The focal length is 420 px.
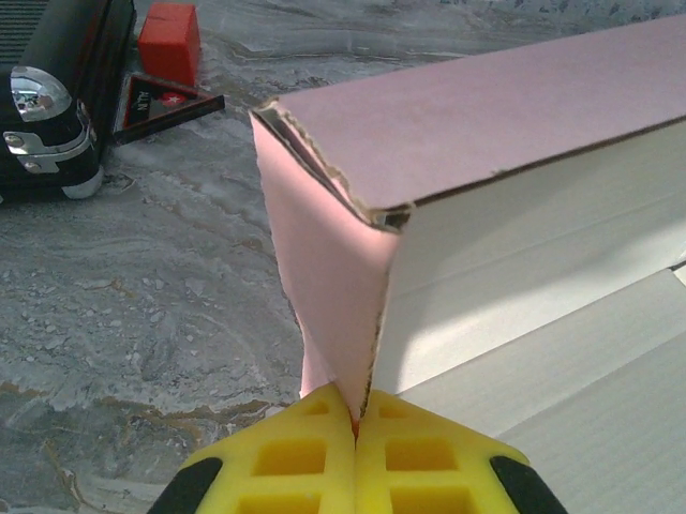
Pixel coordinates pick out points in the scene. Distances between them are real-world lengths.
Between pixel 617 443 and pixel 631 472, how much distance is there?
0.010 m

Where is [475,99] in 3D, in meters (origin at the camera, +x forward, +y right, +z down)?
(0.063, 0.019, -0.024)

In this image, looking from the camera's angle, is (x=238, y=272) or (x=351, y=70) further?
(x=351, y=70)

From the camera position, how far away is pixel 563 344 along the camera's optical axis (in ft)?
0.575

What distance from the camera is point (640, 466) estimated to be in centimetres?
15.6

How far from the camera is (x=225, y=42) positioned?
327mm

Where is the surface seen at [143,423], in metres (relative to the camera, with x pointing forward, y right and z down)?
(0.150, -0.074, 0.060)

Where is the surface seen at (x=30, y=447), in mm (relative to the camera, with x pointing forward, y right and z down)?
(142, -109, 65)

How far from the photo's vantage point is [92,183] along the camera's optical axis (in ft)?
0.660

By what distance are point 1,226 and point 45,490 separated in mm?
129

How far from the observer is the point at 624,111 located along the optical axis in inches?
2.53

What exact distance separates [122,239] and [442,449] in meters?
0.184

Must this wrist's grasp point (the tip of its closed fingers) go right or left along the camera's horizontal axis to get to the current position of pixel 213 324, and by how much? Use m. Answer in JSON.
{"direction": "left", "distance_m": 0.058}

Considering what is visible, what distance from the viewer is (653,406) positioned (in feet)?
0.553

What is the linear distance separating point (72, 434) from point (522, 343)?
173 millimetres

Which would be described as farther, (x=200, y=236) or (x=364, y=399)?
(x=200, y=236)

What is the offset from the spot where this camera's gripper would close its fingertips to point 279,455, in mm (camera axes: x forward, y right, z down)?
(-23, -13, -2)

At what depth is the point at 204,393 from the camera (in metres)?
0.159

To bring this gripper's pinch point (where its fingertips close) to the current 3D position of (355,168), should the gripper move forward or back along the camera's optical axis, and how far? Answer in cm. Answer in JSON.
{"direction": "back", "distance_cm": 3.9}

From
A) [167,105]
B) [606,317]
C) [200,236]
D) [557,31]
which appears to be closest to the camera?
[606,317]

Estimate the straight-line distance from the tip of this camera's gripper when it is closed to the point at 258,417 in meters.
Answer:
0.076

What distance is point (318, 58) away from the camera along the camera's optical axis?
1.071 ft

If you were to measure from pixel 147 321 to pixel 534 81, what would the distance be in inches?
6.55

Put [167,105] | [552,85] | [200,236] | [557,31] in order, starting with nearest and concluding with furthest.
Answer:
[552,85]
[200,236]
[167,105]
[557,31]

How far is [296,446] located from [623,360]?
16.4 cm

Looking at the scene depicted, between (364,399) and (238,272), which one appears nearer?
(364,399)

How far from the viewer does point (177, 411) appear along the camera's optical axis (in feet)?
0.506
